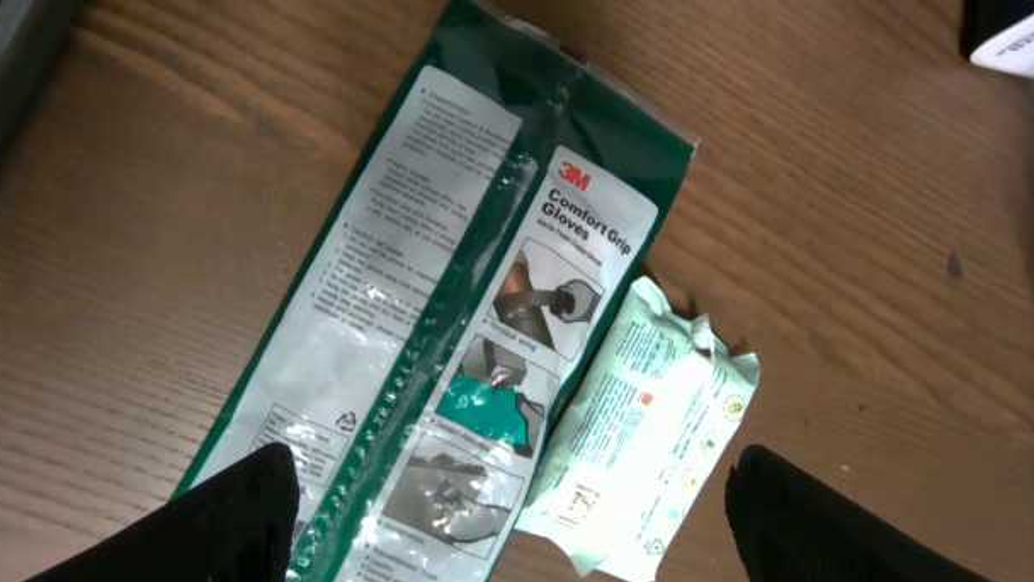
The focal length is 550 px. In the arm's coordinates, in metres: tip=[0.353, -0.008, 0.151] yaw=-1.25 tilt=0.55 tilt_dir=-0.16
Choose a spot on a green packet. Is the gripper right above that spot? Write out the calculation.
Green packet: at (443, 320)
Spot straight below the gripper: (413, 365)
Offset right in the picture ≈ 0.012 m
Offset up in the picture ≈ 0.019 m
Picture right, in the arm's axes = (cos(yaw), sin(yaw)) = (cos(-1.25), sin(-1.25)) = (0.315, -0.949)
Picture up, in the arm's axes = (-sin(yaw), cos(yaw)) = (0.949, 0.315)
Move = offset right · picture right + offset up · picture up = 0.012 · (0.315, -0.949) + 0.019 · (0.949, 0.315) = (0.022, -0.005) m
Target = tip + move = (0.353, -0.008) + (0.022, -0.005) = (0.375, -0.013) m
Length of the move = √(0.022² + (-0.005)²) = 0.023 m
Lined up (within 0.02 m)? 0.023 ≥ 0.02, so no
